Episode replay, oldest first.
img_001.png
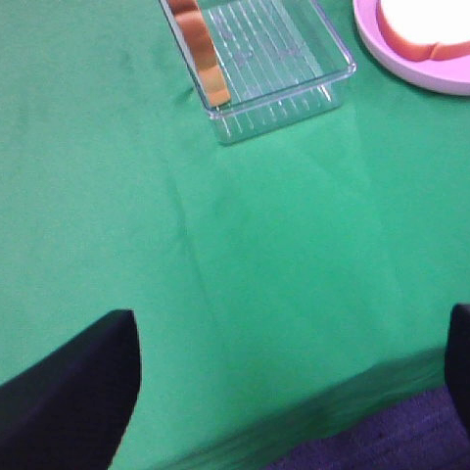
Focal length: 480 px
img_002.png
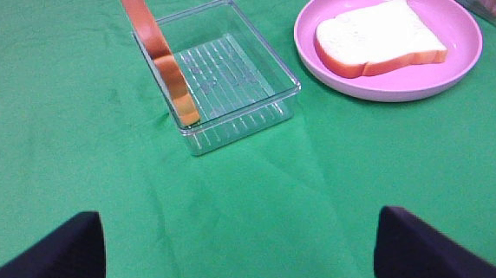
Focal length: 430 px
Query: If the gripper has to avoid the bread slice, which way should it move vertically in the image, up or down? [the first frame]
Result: Down
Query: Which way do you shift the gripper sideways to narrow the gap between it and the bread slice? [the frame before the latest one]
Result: Right
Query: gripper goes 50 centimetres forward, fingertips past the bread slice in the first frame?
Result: Yes
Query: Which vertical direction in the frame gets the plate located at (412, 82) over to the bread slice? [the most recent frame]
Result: Up
